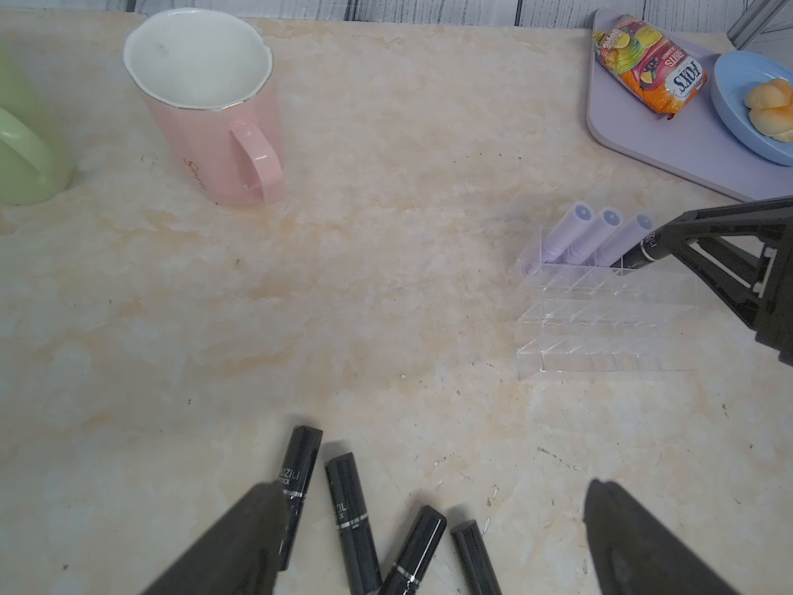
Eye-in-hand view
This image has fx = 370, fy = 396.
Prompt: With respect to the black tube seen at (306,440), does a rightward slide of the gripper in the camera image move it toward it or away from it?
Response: away from it

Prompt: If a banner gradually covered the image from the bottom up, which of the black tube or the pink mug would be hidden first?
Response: the black tube

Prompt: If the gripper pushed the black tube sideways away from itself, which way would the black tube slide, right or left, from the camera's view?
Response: left

